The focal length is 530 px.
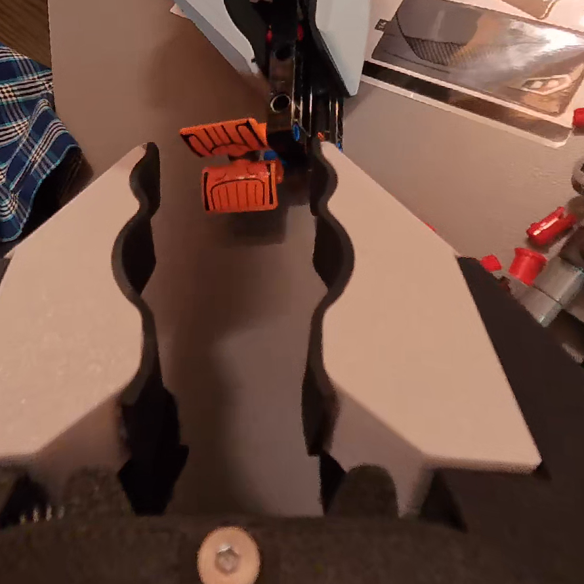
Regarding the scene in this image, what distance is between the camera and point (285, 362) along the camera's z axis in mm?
158

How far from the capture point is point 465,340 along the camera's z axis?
8.3 centimetres

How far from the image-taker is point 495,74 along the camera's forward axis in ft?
0.48

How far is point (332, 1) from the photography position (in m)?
0.13

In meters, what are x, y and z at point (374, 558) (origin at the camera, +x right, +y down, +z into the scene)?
(0.007, 0.024, 0.056)

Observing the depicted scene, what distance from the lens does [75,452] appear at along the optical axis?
67mm

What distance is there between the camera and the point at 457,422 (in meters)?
0.07

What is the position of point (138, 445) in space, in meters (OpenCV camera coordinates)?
(-0.022, 0.021, 0.078)

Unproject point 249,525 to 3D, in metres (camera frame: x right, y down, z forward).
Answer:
(-0.005, 0.022, 0.057)

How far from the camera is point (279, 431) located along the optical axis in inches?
6.13

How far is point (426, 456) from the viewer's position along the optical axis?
0.227 ft

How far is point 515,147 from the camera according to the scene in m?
0.14
